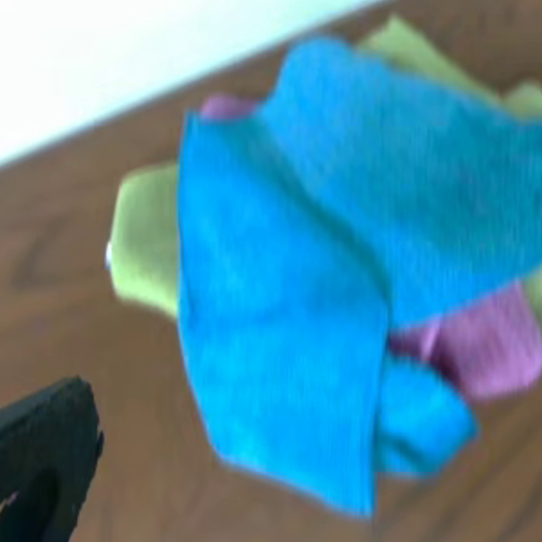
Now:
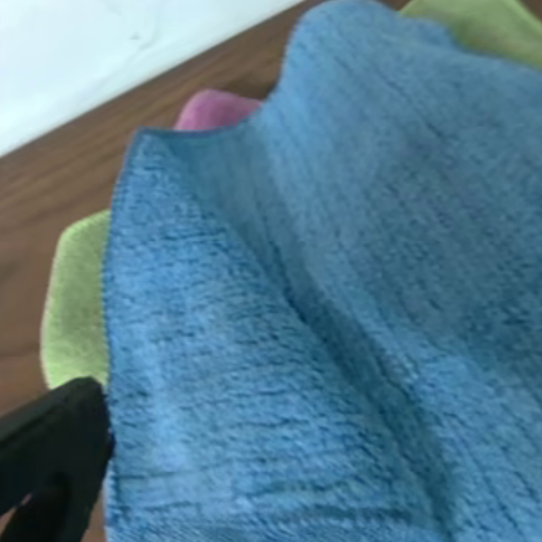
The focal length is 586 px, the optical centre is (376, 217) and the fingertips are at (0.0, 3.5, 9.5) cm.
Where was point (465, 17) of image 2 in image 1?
[396, 53]
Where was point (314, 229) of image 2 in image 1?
[307, 170]
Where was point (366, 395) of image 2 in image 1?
[344, 248]
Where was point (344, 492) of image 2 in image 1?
[335, 292]
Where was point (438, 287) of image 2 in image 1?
[380, 192]
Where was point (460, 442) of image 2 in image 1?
[395, 265]
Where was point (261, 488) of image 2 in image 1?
[288, 294]
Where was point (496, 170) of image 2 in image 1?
[413, 132]
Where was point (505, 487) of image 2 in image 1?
[419, 284]
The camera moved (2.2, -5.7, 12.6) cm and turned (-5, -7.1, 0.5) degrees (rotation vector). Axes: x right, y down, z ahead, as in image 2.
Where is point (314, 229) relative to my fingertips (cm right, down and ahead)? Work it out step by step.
Same point in image 1: (307, 170)
Lens distortion: small
Corrected for the turn = (307, 170) rotated by (5, 7.1, -0.5) degrees = (379, 119)
Parallax in y = 119 − 229 = -110 px
Pixels from centre = 119 − 217 = -98 px
Depth = (focal length × move down − pixels from centre × move ahead) ÷ parallax = (586 × (-5.7) − (-98) × 12.6) ÷ (-110) = (-3340.2 − (-1234.8)) ÷ (-110) = -2105.4 ÷ (-110) = 19.1 cm
Right of the camera = (x − centre x) × depth ÷ focal length = (314 − 376) × 19.1 ÷ 586 = -2.0 cm
Down from the camera = (y − centre y) × depth ÷ focal length = (229 − 217) × 19.1 ÷ 586 = 0.4 cm
Offset = (right, down, depth) − fingertips = (-2.0, 0.4, 19.1) − (0.0, 3.5, 9.5) = (-2.0, -3.1, 9.6) cm
Between the fingers? no
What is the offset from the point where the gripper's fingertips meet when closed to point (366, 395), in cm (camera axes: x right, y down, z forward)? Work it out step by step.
Same point in image 1: (344, 248)
Lens distortion: small
Corrected for the turn = (344, 248) rotated by (5, 7.1, -0.5) degrees = (417, 197)
Parallax in y = 197 − 395 = -198 px
Pixels from centre = 197 − 217 = -20 px
Depth = (focal length × move down − pixels from centre × move ahead) ÷ parallax = (586 × (-5.7) − (-20) × 12.6) ÷ (-198) = (-3340.2 − (-252)) ÷ (-198) = -3088.2 ÷ (-198) = 15.6 cm
Right of the camera = (x − centre x) × depth ÷ focal length = (366 − 376) × 15.6 ÷ 586 = -0.3 cm
Down from the camera = (y − centre y) × depth ÷ focal length = (395 − 217) × 15.6 ÷ 586 = 4.7 cm
Offset = (right, down, depth) − fingertips = (-0.3, 4.7, 15.6) − (0.0, 3.5, 9.5) = (-0.3, 1.2, 6.1) cm
Between the fingers? no
